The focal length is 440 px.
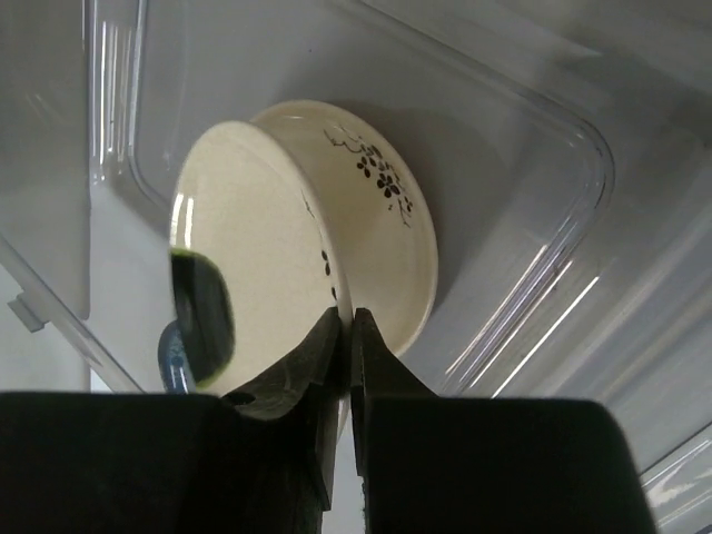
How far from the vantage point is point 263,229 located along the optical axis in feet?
0.616

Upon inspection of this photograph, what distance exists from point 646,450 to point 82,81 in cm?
42.8

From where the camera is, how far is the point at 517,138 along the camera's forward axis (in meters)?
0.184

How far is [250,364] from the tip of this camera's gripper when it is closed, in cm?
8.6

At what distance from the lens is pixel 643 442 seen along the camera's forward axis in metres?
0.195

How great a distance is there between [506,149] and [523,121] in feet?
0.043

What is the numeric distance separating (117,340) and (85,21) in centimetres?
30.3

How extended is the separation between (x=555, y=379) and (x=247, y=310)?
0.499 feet

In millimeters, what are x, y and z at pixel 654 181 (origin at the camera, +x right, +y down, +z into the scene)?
(109, -31, 162)

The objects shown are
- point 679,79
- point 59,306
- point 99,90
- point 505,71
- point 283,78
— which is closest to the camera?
point 679,79

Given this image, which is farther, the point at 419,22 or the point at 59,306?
the point at 59,306

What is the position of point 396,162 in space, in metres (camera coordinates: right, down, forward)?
(0.014, -0.047, 0.206)

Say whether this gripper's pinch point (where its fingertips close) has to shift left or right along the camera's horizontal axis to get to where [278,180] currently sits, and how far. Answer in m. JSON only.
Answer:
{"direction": "left", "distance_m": 0.028}

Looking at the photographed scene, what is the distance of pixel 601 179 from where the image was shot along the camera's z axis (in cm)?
17.2

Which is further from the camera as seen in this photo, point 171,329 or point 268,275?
point 171,329

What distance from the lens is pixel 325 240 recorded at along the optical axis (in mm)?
136

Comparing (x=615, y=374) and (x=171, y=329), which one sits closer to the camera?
(x=615, y=374)

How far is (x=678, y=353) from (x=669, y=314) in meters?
0.017

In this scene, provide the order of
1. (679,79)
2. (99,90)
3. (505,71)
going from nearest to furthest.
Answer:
(679,79) < (505,71) < (99,90)

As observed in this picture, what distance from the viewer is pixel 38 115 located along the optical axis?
324 millimetres

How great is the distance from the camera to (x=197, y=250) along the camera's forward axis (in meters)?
0.226

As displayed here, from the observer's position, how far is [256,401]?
7.2 centimetres

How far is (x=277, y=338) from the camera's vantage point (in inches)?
7.73

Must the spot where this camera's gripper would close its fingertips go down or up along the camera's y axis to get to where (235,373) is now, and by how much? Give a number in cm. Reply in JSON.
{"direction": "down", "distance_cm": 3.6}

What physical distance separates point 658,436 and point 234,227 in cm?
21.2

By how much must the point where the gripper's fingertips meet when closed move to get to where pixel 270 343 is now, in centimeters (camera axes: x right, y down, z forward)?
(-3.8, 1.7, 5.1)

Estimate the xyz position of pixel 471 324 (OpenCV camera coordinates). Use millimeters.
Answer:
(54, 31, 224)
